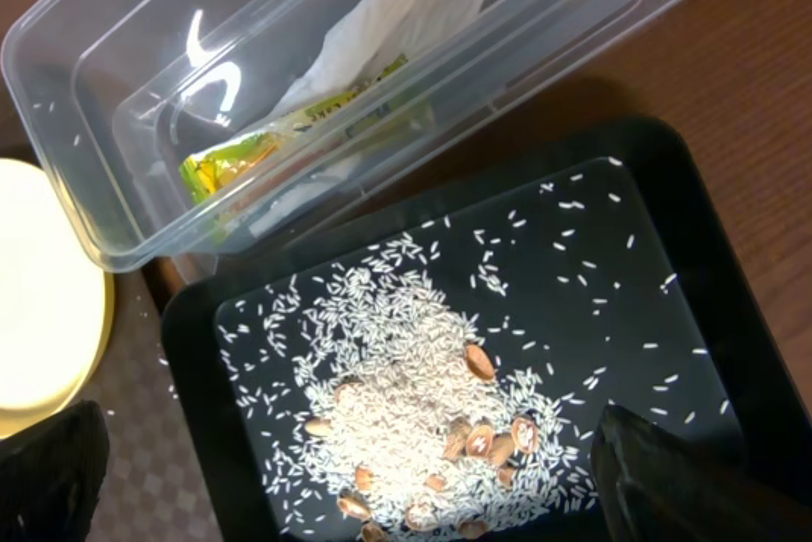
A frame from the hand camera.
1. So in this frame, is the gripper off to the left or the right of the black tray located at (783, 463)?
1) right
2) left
2
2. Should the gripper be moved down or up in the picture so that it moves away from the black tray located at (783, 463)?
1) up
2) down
1
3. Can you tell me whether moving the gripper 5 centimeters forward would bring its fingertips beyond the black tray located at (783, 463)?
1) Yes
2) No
2
